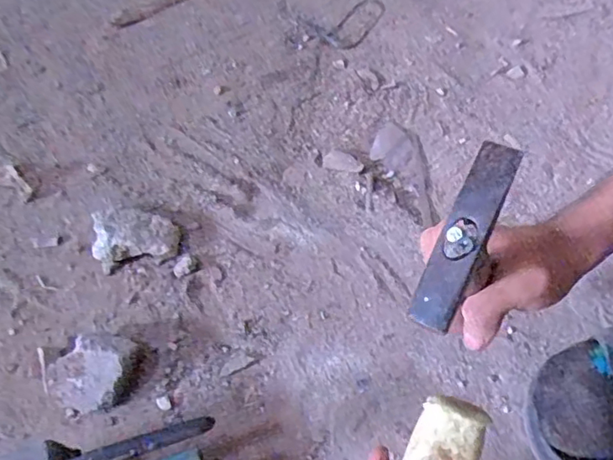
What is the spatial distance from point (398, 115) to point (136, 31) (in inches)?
13.79

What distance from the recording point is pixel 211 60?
69.0 centimetres

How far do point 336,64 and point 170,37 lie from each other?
0.212m

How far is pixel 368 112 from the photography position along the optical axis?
0.645 metres

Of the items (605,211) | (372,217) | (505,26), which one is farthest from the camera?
(505,26)

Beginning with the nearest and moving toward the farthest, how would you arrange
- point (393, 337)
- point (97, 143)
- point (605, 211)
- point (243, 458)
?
point (605, 211) → point (243, 458) → point (393, 337) → point (97, 143)

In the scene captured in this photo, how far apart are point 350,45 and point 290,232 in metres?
0.277

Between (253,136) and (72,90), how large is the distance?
232mm

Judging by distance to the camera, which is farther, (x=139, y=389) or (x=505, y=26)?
(x=505, y=26)

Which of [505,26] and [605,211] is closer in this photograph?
[605,211]

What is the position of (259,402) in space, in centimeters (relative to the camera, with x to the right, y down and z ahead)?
(-3.9, 14.5, 48.2)

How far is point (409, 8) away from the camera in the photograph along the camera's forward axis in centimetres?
73.2

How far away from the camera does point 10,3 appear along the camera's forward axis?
2.501 feet

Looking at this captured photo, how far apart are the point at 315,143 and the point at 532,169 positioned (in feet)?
0.744

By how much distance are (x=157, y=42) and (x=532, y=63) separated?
454mm

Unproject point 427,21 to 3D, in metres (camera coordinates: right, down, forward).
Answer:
(0.150, -0.259, 0.713)

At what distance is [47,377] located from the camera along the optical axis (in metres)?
0.473

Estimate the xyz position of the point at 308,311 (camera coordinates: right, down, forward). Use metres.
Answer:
(0.002, 0.074, 0.519)

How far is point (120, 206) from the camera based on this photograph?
57.9 centimetres

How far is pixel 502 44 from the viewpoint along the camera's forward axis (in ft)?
2.263

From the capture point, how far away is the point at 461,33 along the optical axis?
698 millimetres

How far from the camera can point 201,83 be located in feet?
2.222

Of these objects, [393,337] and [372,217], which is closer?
[393,337]
